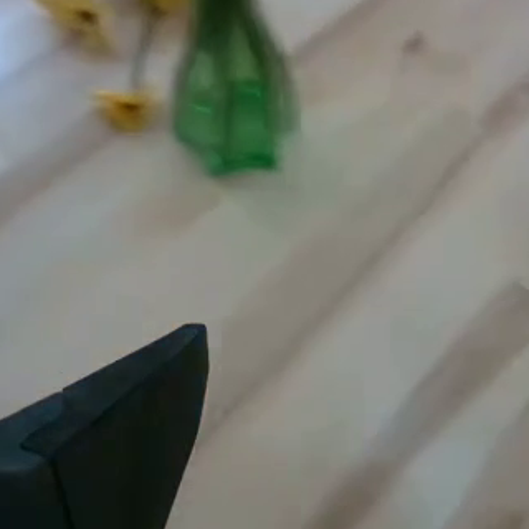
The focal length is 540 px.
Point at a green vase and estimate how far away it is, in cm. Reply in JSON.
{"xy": [232, 90], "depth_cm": 23.9}
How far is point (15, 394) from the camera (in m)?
0.228
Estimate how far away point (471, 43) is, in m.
0.330
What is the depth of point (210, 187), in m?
0.275
